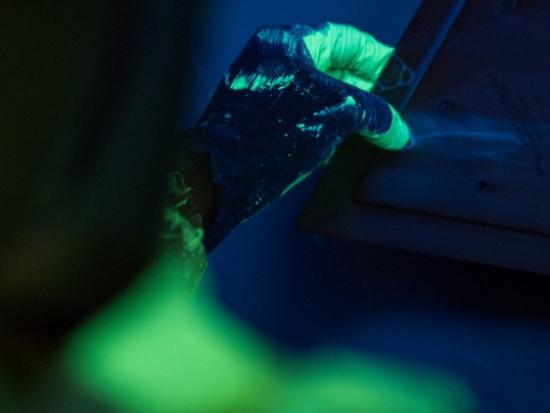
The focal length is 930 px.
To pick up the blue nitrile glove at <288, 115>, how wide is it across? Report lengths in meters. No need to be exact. 0.09 meters
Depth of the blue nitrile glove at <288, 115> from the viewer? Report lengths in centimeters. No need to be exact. 61 centimeters
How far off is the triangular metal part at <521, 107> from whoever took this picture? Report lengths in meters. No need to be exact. 0.67 meters
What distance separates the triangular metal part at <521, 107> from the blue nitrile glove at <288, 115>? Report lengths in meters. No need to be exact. 0.17 meters
